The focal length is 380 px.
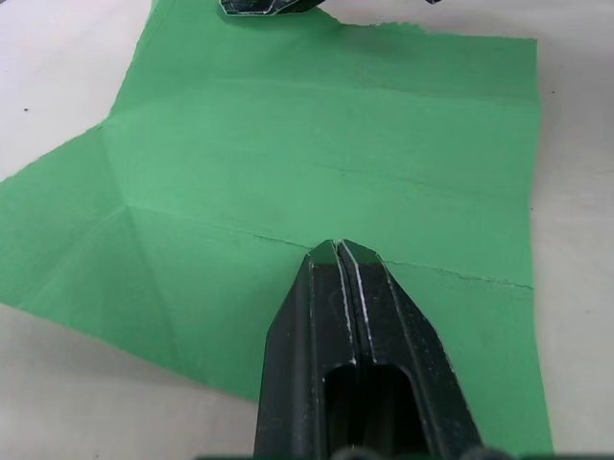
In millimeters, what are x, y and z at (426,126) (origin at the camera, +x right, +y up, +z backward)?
(39, 33, -122)

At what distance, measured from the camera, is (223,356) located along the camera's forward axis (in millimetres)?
89

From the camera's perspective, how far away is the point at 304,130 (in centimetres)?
12.5

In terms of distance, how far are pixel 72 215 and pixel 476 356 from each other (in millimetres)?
112

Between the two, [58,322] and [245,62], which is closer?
[58,322]

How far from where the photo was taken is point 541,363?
8.5 centimetres

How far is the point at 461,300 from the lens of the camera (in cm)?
9.1

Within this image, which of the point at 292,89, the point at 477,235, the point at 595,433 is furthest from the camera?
the point at 292,89

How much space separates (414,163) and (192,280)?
0.073m

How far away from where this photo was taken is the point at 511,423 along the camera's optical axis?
0.078 m

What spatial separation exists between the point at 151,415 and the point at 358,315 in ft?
0.187

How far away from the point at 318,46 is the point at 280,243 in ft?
0.294

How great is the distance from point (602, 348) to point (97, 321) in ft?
0.399

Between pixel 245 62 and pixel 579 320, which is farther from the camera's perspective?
pixel 245 62

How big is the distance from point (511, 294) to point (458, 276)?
14 millimetres

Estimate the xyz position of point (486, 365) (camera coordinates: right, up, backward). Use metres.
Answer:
(0.040, -0.031, -0.084)

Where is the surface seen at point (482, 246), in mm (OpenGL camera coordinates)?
(46, -5, -99)

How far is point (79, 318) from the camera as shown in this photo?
0.302ft

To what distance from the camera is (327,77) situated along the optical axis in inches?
5.42

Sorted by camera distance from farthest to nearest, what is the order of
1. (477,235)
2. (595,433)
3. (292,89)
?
(292,89) > (477,235) > (595,433)

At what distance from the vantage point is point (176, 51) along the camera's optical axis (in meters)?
0.147

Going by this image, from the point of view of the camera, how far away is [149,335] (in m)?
0.091

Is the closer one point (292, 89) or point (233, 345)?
point (233, 345)
